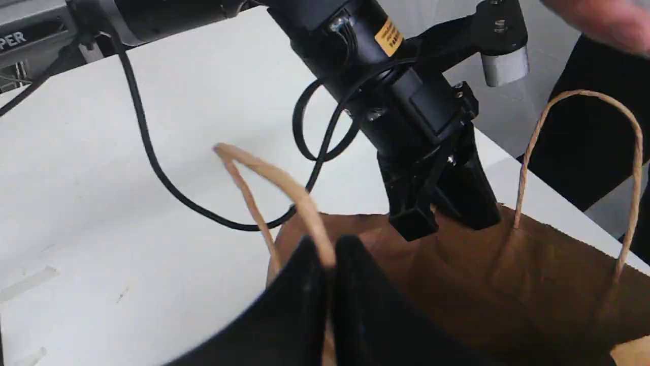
Query: Give me the depth of the surface at (x=444, y=119). (in centimetres)
Result: 30.1
Query: please estimate depth for the surface at (x=397, y=151)
(in centimetres)
Result: 31.1
Query: Estimate the true distance between the surface at (x=330, y=145) and the surface at (x=444, y=119). (in centimetres)
Result: 43.1
Query: Compute the depth of the surface at (x=330, y=145) in camera coordinates. (in centimetres)
Result: 72.6
Query: what depth is the surface at (x=185, y=249) at
(in centimetres)
Result: 61.5
Query: Compare the depth of the surface at (x=161, y=85) and the surface at (x=280, y=166). Which is farther?
Result: surface at (x=161, y=85)
Query: From where this photo was taken, how far away is the surface at (x=239, y=243)? (in centimetres)
Result: 61.5
